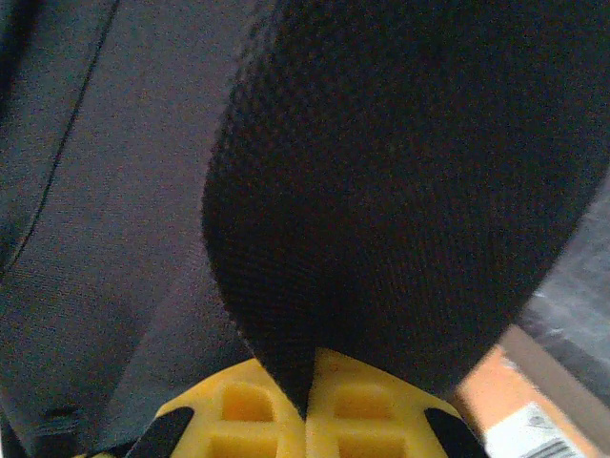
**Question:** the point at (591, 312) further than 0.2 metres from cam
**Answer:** nope

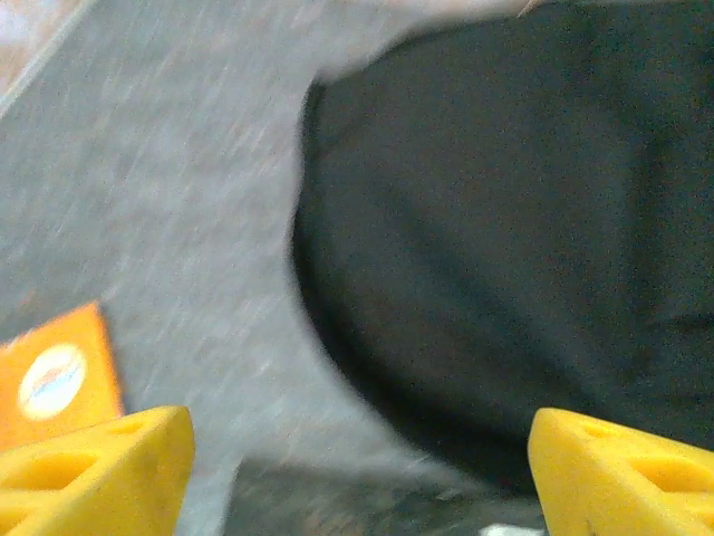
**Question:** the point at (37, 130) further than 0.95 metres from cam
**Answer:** nope

